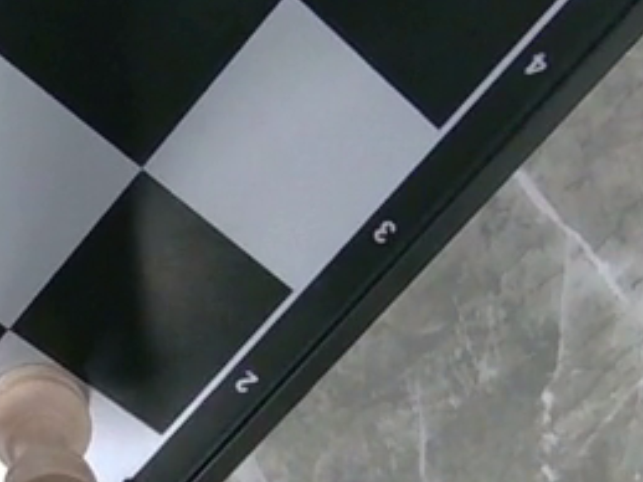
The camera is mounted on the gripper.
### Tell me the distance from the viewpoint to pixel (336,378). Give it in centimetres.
19.8 cm

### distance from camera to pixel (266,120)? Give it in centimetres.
16.1 cm

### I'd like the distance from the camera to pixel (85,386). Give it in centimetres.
16.5 cm

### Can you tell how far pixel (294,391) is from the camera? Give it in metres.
0.177 m

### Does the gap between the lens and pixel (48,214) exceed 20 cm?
No

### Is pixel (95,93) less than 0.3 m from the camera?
Yes

